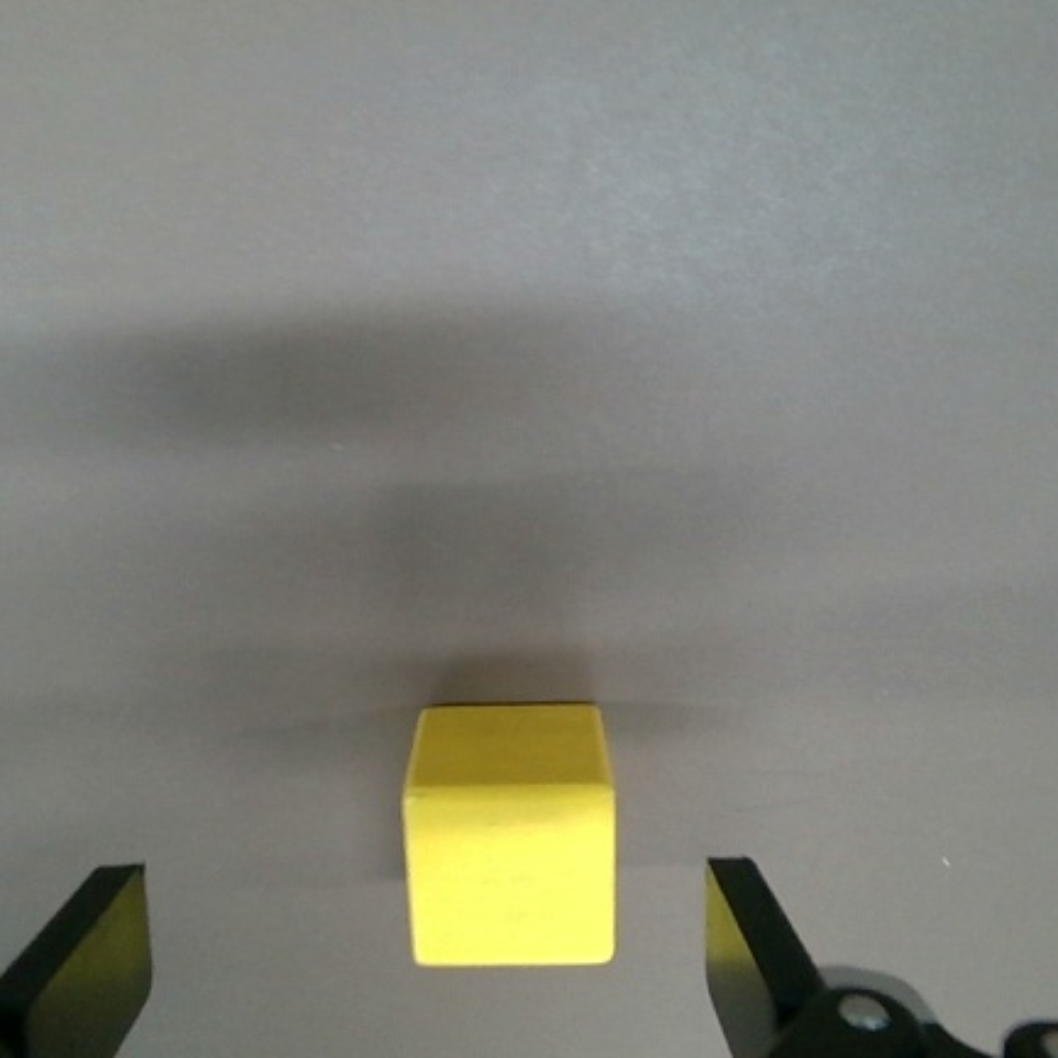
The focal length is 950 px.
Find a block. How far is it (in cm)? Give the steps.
Pixel: (514, 836)
Edge pixels: (509, 704), (509, 966)
Size in the image = 966 − 704 = 262 px
Physical size ≈ 6.6 cm
Distance = focal length × physical size / size in the image = 950 × 6.6 / 262 = 23.9 cm
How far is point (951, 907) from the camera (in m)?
0.278
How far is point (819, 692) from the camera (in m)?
0.263
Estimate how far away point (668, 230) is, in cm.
23.3
